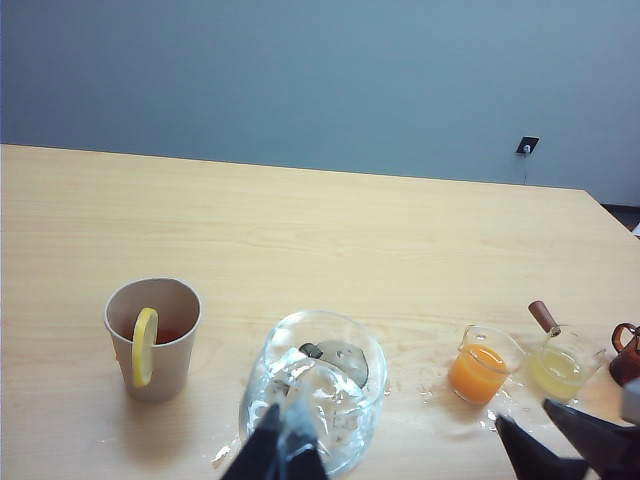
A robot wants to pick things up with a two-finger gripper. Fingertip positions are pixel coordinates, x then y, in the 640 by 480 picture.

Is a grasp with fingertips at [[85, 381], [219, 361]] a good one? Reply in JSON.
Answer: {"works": false, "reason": "off_balance"}

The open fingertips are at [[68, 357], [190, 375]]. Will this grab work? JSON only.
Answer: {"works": false, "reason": "off_balance"}

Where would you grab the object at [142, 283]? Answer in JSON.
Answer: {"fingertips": [[91, 324], [213, 314]]}

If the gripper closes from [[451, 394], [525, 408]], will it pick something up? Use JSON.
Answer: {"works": false, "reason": "slips"}

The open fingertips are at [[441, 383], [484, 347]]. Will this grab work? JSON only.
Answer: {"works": true}

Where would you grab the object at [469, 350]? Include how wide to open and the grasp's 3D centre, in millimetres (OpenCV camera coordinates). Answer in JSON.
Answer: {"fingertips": [[445, 353], [507, 397]], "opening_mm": 74, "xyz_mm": [156, 142, 483]}

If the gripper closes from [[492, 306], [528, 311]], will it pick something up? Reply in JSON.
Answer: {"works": false, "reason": "off_balance"}

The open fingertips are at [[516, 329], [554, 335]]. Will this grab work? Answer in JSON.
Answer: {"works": true}

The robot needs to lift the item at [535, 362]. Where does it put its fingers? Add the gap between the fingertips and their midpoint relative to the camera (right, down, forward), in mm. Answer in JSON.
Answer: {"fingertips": [[527, 367], [598, 377]], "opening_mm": 90, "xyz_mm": [272, 152, 528]}

